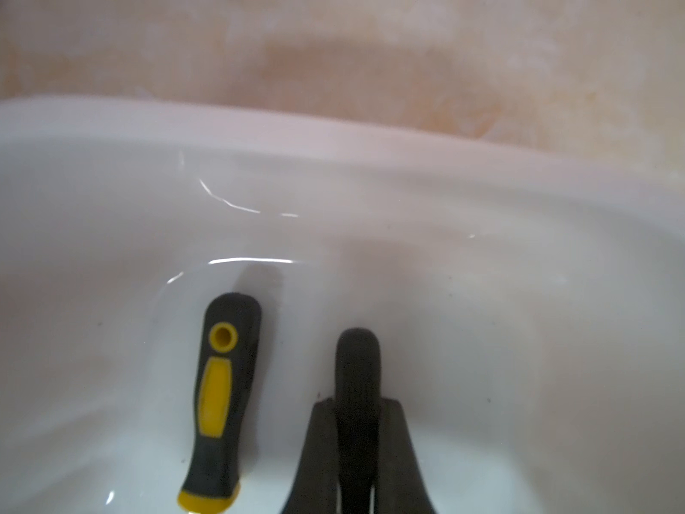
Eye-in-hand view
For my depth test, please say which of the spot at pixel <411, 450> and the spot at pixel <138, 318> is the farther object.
the spot at pixel <138, 318>
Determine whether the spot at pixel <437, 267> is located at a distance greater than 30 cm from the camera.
no
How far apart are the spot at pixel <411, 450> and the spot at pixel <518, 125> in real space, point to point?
10.7 cm
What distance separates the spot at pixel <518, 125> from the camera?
10.3 cm
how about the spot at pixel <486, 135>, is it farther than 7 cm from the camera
yes
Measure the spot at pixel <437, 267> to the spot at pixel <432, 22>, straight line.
8.6 cm
